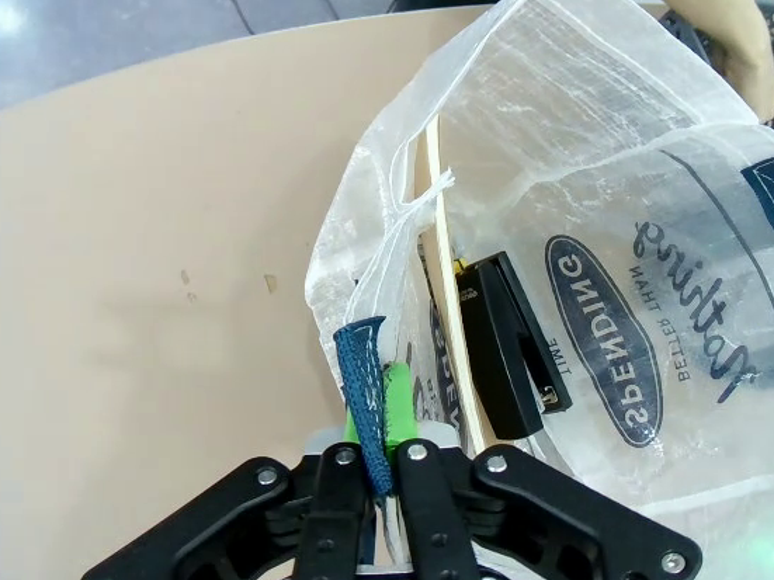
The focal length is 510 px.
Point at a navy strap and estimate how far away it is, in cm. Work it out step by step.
Position in the image: (357, 339)
Edge pixels: (358, 322), (365, 464)
Span in the image = sqrt((365 - 358)^2 + (464 - 322)^2) = 142 px
Real span ≈ 3.5 cm
Depth = focal length * real span / span in the image = 510 * 3.5 / 142 = 12.6 cm
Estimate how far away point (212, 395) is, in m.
0.314
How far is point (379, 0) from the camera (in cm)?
136.8
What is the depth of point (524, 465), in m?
0.104
